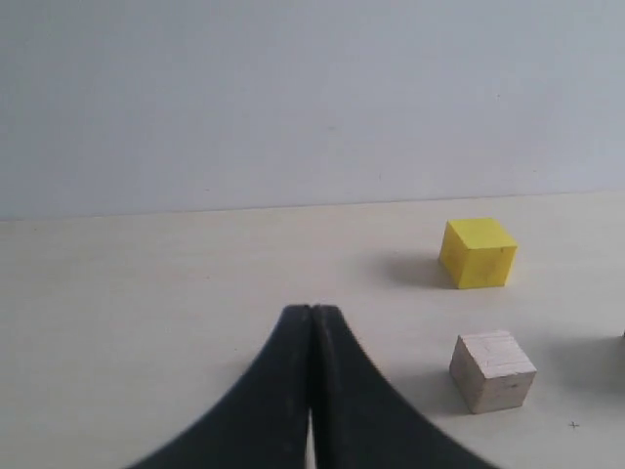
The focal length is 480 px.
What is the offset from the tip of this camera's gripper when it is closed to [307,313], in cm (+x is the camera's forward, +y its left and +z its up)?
(-0.9, 0.2, 0.9)

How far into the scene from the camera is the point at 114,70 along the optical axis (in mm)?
576

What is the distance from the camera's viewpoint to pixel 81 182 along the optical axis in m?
0.647

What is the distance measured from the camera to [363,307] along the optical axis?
0.542 m

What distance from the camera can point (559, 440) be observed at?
418mm

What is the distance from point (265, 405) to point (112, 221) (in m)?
0.647

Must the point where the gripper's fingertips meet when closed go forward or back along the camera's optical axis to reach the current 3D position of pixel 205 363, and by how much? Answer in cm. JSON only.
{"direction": "forward", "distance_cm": 35.1}

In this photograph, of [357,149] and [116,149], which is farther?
[357,149]

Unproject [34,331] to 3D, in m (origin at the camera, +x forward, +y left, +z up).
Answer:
(0.496, 0.282, -0.121)

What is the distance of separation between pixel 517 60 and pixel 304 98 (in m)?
0.288

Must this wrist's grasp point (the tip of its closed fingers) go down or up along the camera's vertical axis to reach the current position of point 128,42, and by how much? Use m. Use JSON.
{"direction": "up", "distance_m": 0.229}

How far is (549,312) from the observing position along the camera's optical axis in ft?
1.803

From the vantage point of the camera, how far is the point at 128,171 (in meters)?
0.648

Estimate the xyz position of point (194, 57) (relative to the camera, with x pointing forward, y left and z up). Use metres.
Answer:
(0.581, 0.139, 0.187)

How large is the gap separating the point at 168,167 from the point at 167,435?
1.169 feet

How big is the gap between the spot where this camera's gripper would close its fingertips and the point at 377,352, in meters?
0.392

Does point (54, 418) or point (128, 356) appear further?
point (128, 356)

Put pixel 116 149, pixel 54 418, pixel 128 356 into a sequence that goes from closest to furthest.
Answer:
pixel 54 418, pixel 128 356, pixel 116 149

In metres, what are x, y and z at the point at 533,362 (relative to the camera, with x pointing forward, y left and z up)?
(0.487, -0.224, -0.151)

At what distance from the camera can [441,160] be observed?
0.713m

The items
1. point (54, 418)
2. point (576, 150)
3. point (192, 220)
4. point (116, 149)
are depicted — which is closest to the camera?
point (54, 418)

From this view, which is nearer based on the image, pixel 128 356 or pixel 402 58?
pixel 128 356

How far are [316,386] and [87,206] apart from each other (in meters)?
0.650

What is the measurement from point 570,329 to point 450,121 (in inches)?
12.17

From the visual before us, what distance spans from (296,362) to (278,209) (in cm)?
61.9

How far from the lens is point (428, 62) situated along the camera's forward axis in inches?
24.67

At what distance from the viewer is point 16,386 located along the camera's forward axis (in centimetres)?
44.2
